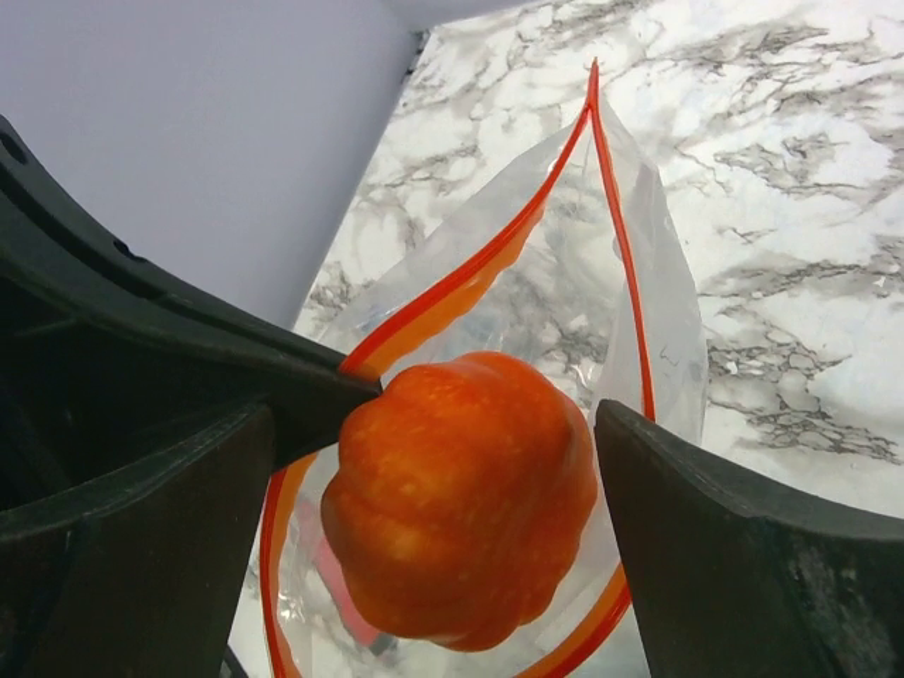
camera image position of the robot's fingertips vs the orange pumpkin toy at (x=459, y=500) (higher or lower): Higher.
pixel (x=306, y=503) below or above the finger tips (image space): Below.
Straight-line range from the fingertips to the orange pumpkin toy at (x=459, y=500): 3 centimeters.
